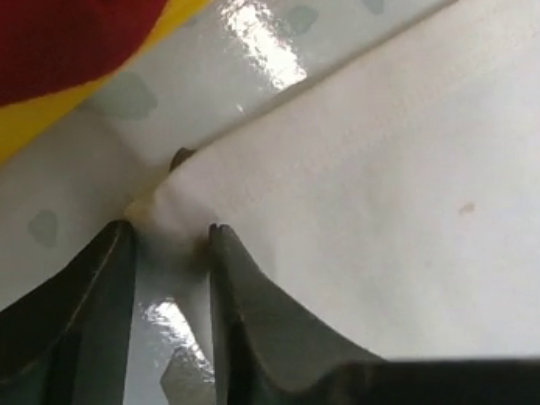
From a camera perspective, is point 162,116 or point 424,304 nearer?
point 162,116

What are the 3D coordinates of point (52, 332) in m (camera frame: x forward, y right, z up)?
(0.083, -0.030, -0.018)

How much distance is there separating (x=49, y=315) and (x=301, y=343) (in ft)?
0.122

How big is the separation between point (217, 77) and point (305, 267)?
0.056 meters

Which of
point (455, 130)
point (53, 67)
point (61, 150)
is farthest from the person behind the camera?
point (455, 130)

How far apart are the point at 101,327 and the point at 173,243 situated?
0.052 m

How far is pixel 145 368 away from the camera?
16.1 cm

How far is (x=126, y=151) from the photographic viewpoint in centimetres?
14.3

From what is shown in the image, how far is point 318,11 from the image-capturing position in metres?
0.145

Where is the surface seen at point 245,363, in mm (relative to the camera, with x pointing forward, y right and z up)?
(76, -3, -19)

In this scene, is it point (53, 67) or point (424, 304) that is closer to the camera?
point (53, 67)

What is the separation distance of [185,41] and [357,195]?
0.196 ft

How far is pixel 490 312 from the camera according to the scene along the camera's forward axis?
183 millimetres

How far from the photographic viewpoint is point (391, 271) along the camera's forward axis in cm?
17.1

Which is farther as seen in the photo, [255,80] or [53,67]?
[255,80]

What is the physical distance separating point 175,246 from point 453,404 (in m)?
0.123

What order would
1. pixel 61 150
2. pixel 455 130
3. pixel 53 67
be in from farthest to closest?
pixel 455 130 → pixel 61 150 → pixel 53 67

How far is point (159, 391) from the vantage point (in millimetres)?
165

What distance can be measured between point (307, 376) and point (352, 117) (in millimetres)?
97

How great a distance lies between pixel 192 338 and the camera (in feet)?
0.532

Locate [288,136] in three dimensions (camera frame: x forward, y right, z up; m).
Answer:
(0.152, 0.004, 0.017)

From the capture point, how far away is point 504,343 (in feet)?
0.616

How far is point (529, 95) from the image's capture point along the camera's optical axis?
16.6 cm
